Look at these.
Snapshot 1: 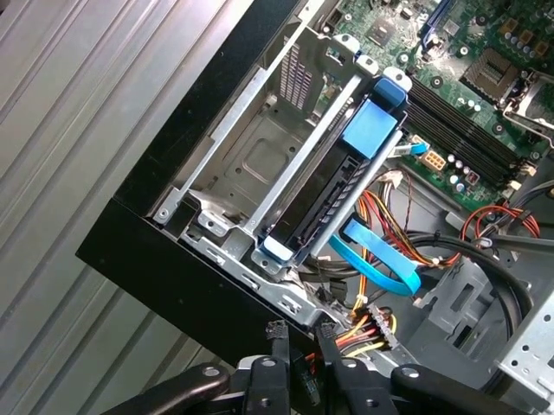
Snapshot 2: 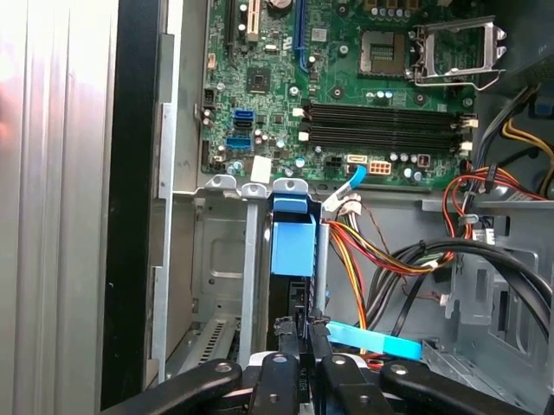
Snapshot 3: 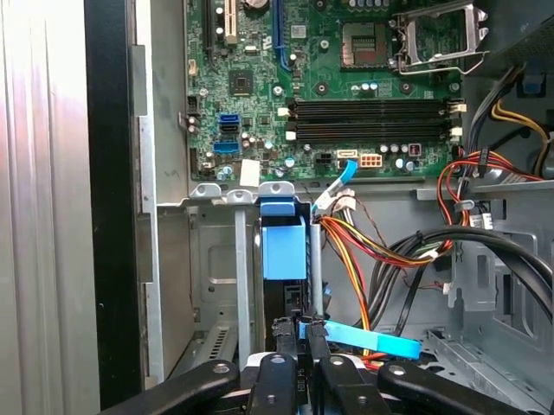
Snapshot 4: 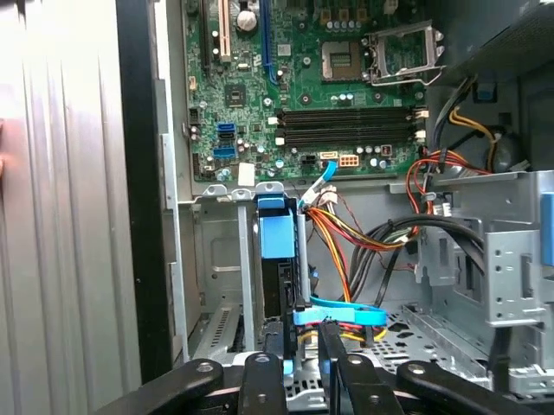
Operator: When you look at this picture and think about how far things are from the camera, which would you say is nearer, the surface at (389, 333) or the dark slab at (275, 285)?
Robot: The dark slab at (275, 285)
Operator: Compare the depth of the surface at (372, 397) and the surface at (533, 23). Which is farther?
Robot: The surface at (533, 23)
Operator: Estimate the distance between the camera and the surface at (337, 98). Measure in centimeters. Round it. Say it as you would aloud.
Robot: Thirty-five centimetres
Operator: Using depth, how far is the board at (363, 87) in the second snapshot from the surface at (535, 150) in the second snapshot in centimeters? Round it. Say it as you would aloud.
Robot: Seventeen centimetres
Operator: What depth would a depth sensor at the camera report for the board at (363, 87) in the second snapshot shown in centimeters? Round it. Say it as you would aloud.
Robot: Thirty-one centimetres
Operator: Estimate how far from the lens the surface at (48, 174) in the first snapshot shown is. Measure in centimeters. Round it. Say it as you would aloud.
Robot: Thirty-four centimetres
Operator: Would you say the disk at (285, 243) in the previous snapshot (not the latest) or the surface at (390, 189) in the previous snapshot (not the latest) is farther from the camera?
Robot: The surface at (390, 189) in the previous snapshot (not the latest)
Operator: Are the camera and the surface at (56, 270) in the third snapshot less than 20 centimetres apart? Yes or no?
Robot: No
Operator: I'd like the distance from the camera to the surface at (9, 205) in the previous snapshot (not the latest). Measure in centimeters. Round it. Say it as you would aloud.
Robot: Thirty-two centimetres
